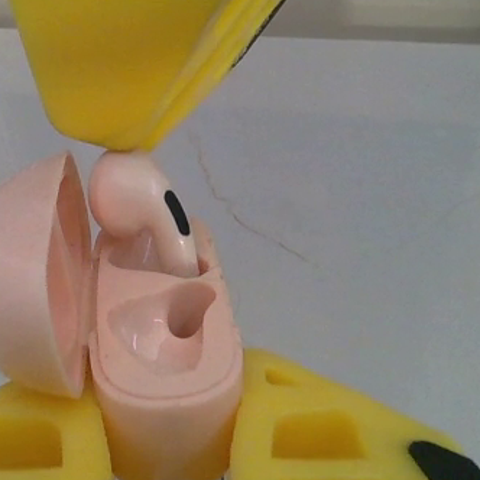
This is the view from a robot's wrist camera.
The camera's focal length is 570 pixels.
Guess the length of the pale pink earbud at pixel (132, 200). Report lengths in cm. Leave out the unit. 2.2
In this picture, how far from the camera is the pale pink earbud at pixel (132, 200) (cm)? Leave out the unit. 8.8
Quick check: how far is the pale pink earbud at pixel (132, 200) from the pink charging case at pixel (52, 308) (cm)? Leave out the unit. 2.6
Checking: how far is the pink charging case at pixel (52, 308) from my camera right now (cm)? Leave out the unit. 6.6
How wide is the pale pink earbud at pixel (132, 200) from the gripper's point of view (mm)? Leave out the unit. 12
